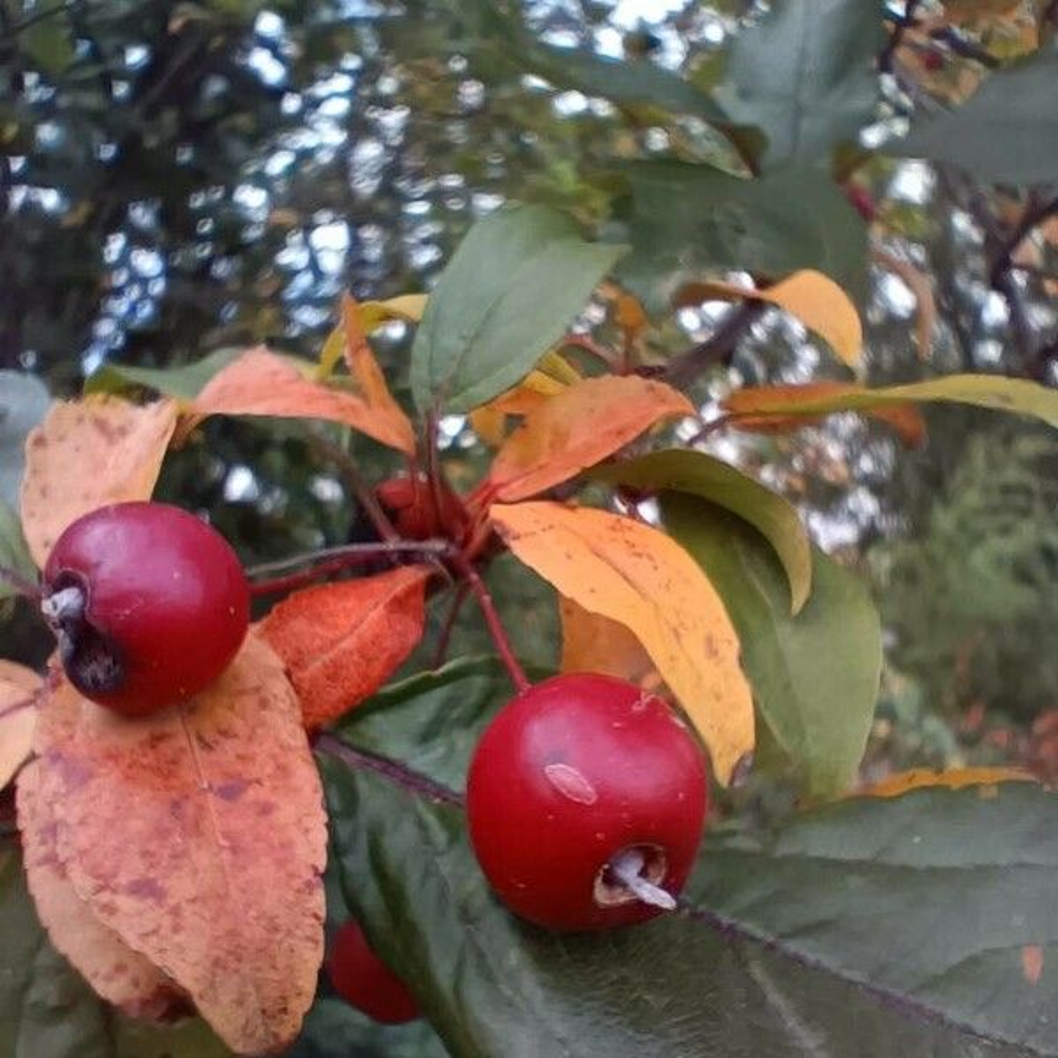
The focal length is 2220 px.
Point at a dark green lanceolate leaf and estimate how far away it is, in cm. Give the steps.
Pixel: (789, 648)
Edge pixels: (690, 496), (859, 760)
Size in the image = √((859 − 690)² + (760 − 496)²) = 313 px
Real size ≈ 2.6 cm
Distance = focal length × real size / size in the image = 2220 × 2.6 / 313 = 18.4 cm
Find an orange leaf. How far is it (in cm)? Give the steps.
Pixel: (200, 840)
Edge pixels: (150, 716), (284, 1044)
Size in the image = √((284 − 150)² + (1044 − 716)²) = 354 px
Real size ≈ 2.5 cm
Distance = focal length × real size / size in the image = 2220 × 2.5 / 354 = 15.7 cm
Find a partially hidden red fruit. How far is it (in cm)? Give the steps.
Pixel: (586, 801)
Edge pixels: (558, 928), (612, 679)
Size in the image = √((612 − 558)² + (928 − 679)²) = 255 px
Real size ≈ 1.8 cm
Distance = focal length × real size / size in the image = 2220 × 1.8 / 255 = 15.7 cm
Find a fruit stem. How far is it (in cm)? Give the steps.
Pixel: (337, 561)
Edge pixels: (251, 579), (447, 540)
Size in the image = √((447 − 251)² + (579 − 540)²) = 200 px
Real size ≈ 1.6 cm
Distance = focal length × real size / size in the image = 2220 × 1.6 / 200 = 17.8 cm
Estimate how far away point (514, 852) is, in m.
0.16
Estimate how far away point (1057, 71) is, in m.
0.21
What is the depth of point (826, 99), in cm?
21.5
